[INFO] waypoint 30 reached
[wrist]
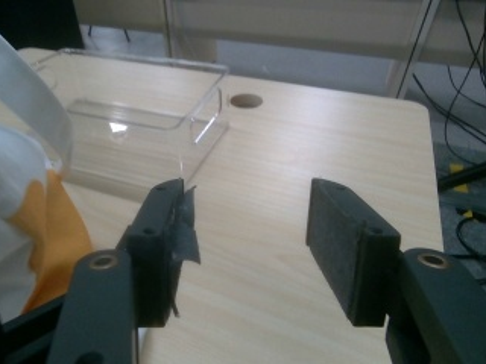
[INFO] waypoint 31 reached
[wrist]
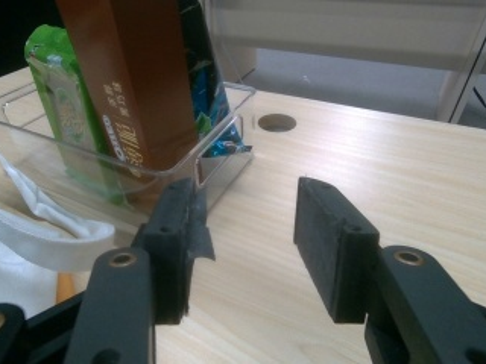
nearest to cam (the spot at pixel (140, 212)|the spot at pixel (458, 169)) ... The spot at pixel (140, 212)
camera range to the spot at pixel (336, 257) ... 8 centimetres
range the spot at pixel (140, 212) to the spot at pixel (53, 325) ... 24 centimetres
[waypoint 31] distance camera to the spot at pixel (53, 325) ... 6 centimetres
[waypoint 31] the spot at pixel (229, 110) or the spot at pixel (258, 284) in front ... The spot at pixel (258, 284)
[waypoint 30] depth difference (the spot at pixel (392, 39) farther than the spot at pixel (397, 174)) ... 116 centimetres
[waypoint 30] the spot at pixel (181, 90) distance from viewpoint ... 45 centimetres
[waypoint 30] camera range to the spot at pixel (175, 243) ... 8 centimetres
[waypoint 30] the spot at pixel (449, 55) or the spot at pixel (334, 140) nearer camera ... The spot at pixel (334, 140)
